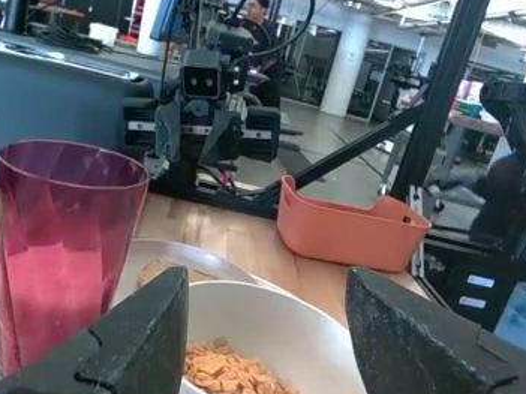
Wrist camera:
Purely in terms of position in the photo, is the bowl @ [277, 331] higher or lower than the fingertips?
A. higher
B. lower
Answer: B
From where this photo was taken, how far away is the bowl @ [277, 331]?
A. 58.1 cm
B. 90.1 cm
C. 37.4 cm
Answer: C
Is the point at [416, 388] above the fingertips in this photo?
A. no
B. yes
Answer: A
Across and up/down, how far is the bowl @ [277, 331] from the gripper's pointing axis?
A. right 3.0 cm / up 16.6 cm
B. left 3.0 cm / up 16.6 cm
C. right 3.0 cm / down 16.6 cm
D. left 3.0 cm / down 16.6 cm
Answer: C
